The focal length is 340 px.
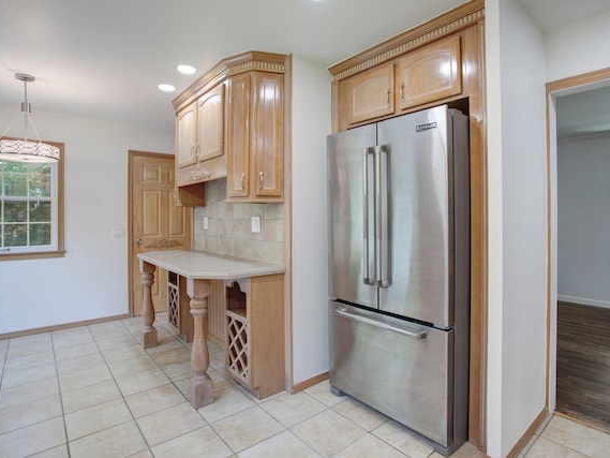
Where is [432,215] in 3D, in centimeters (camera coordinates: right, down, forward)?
(68, -7, 176)

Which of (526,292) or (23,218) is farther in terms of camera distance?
(23,218)

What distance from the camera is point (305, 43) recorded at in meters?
2.26

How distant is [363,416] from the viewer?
216cm

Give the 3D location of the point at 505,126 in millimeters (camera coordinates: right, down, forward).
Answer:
(1031, -528, 1684)

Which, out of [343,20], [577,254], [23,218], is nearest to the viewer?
[343,20]

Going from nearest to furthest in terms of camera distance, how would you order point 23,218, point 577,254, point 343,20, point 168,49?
1. point 343,20
2. point 168,49
3. point 23,218
4. point 577,254

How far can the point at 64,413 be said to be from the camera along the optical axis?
2.27 metres

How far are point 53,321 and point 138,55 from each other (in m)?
3.15

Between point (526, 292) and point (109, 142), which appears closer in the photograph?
point (526, 292)

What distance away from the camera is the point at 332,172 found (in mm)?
2337

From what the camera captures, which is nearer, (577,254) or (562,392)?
(562,392)

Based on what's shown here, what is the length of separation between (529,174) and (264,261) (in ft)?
6.29

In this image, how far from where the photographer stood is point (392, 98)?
2.16 metres

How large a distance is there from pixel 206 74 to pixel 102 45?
0.73m

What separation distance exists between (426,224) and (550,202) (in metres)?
1.01

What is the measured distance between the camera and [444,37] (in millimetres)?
1897

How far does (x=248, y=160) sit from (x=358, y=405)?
73.9 inches

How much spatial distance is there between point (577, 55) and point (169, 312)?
422cm

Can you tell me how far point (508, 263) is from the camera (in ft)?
5.58

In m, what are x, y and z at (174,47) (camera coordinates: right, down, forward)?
(-0.90, -1.25, 2.35)

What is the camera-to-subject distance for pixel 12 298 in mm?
3689

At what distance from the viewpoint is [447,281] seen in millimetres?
1705
